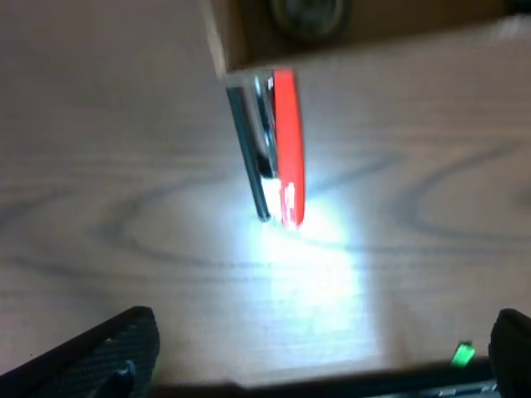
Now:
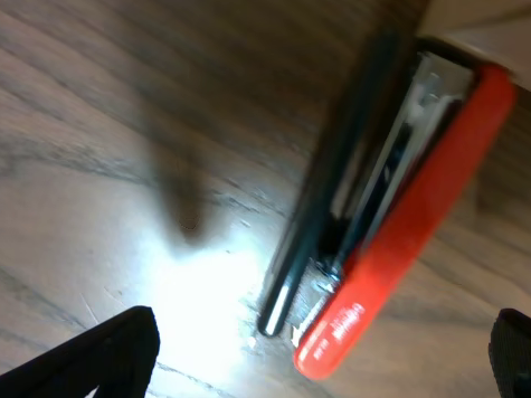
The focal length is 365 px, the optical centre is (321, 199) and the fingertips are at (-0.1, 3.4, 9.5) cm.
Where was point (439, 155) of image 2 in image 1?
[276, 105]
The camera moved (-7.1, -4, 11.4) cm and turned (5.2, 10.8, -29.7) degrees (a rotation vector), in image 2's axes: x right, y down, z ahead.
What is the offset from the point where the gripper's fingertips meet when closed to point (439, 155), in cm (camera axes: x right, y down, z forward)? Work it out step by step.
Match in image 1: (276, 105)
Lens distortion: small
Corrected for the turn = (276, 105) rotated by (-5.2, -10.8, 29.7) degrees = (254, 109)
Parallax in x = 254 − 439 = -185 px
Pixels from centre = 254 − 321 = -67 px
Depth = (focal length × move right − pixels from centre × move ahead) / parallax = (365 × (-7.1) − (-67) × 11.4) / (-185) = (-2591.5 − (-763.8)) / (-185) = -1827.7 / (-185) = 9.9 cm
Right of the camera = (x − centre x) × depth / focal length = (439 − 321) × 9.9 / 365 = 3.2 cm
Down from the camera = (y − centre y) × depth / focal length = (155 − 199) × 9.9 / 365 = -1.2 cm
From the fingertips = (right, down, depth) − fingertips = (3.2, -1.2, 9.9) − (-0.1, 3.4, 9.5) = (3.3, -4.6, 0.4) cm
Between the fingers? no
